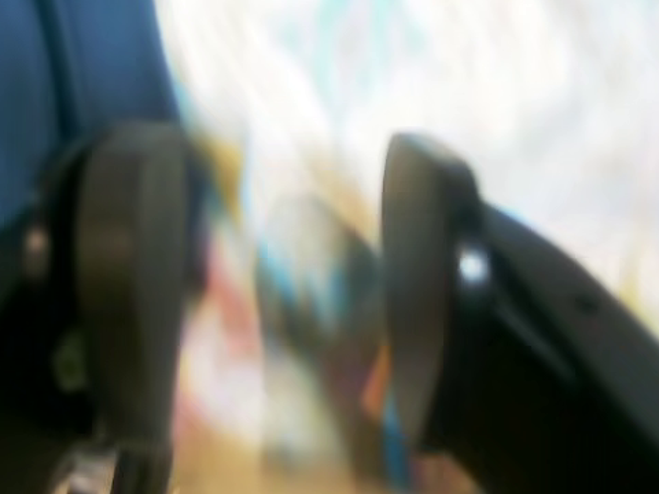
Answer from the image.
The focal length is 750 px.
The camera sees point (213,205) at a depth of 6.2 in.
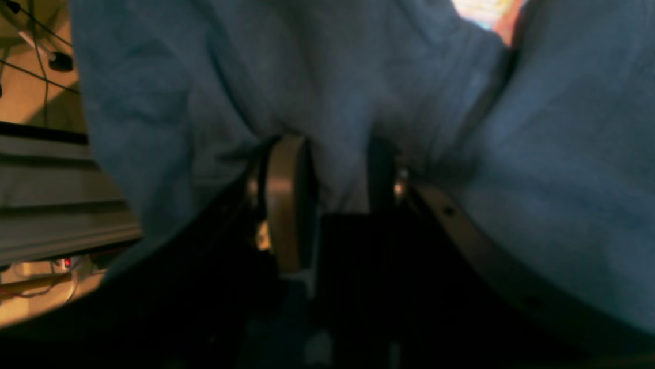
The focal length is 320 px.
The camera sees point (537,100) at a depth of 4.1 in.
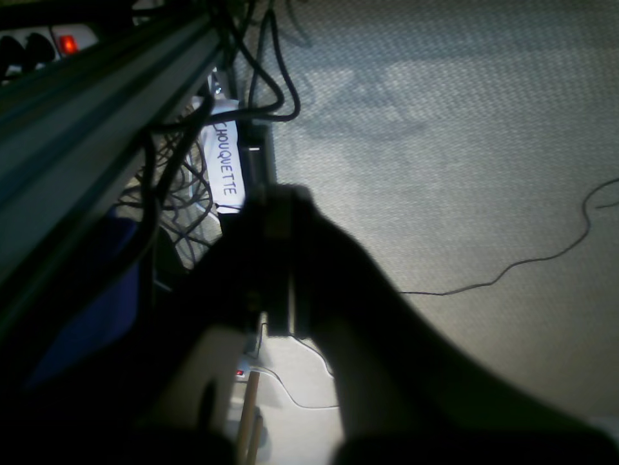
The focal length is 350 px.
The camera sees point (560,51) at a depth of 22.5 in.
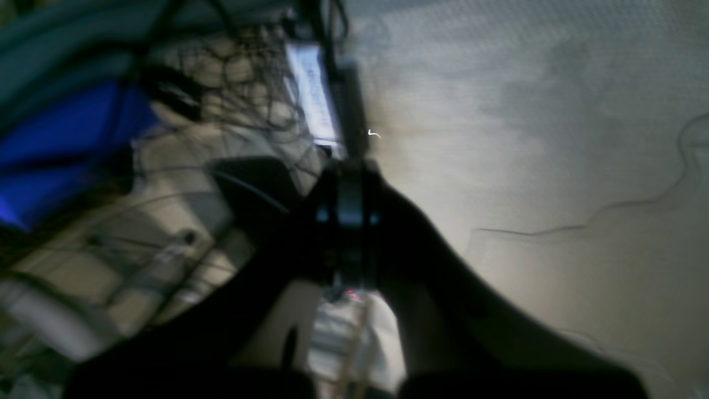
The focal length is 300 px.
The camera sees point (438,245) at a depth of 3.0 in.
